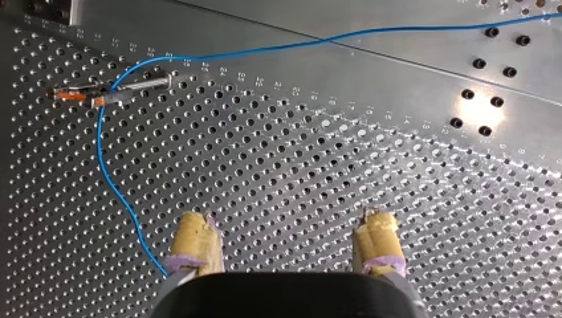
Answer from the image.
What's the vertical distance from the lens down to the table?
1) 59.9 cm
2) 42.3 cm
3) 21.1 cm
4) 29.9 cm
2

